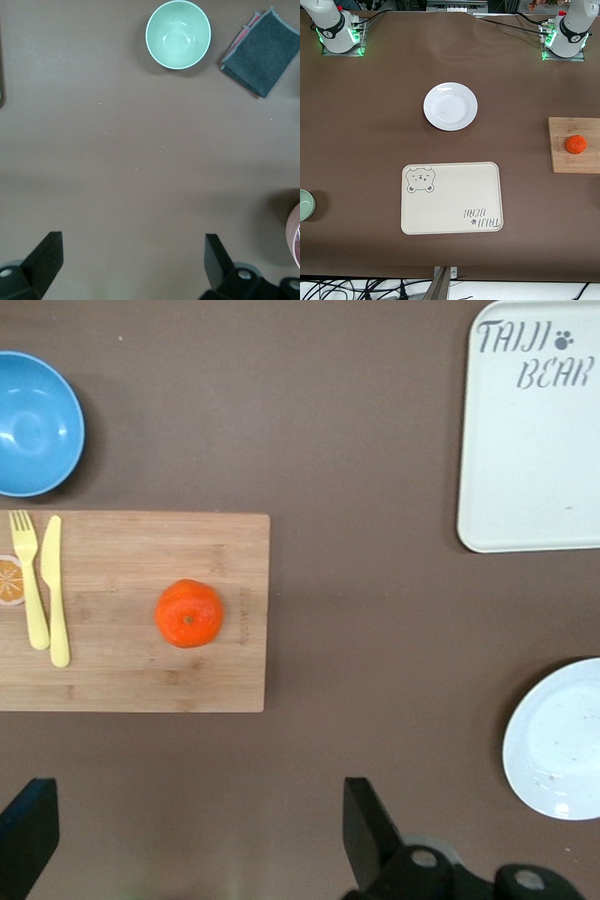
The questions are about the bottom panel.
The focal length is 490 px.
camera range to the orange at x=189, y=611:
50.0 centimetres.
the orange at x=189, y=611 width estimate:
7.3 centimetres.
